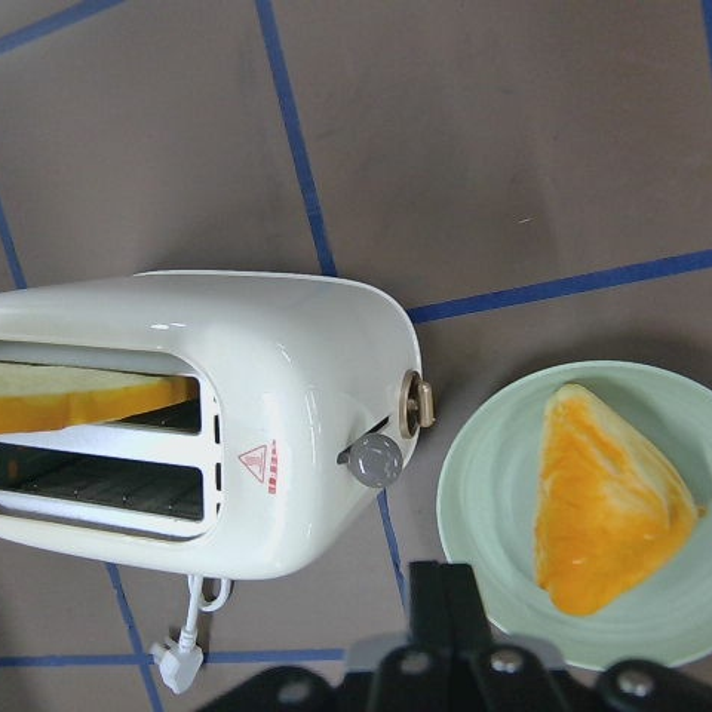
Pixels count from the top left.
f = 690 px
Q1. What is the depth gap between the gripper fingertips and the bread slice at pixel (617, 512), along the approach direction only? Tell me briefly.
A1. Approx. 0.207 m.

Q2. How far is the toaster at pixel (232, 482) from the end effector fingertips? Tell me briefly.
A2. Approximately 0.160 m.

Q3. How much left-right adjustment before the fingers are lined up with the bread slice at pixel (617, 512)? Tell me briefly.
A3. Roughly 0.112 m right for the bread slice at pixel (617, 512).

